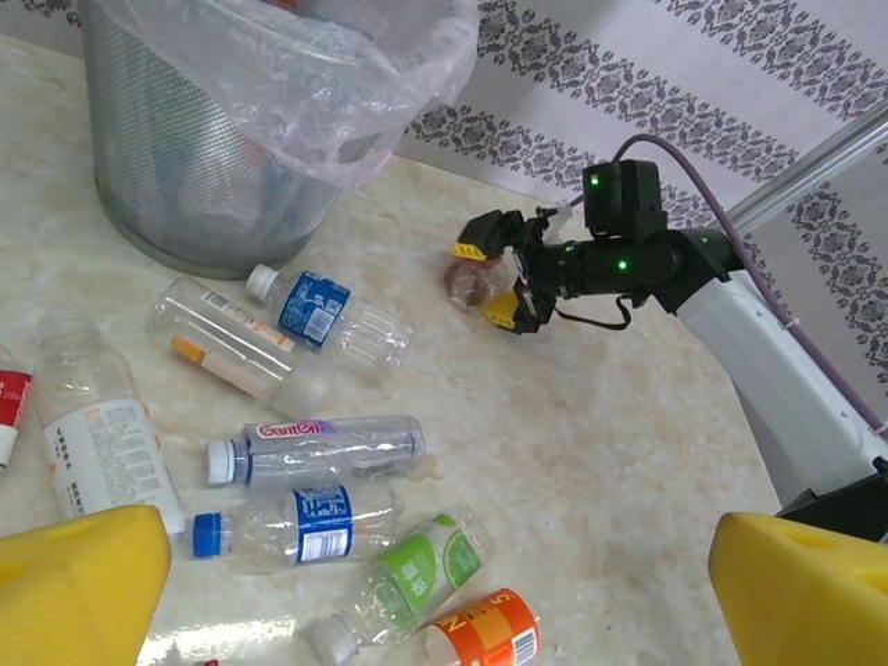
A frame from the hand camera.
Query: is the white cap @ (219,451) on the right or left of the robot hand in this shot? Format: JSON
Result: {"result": "left"}
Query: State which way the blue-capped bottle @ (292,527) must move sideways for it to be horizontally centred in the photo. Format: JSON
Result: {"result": "right"}
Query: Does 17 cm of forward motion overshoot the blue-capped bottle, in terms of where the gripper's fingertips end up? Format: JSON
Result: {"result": false}
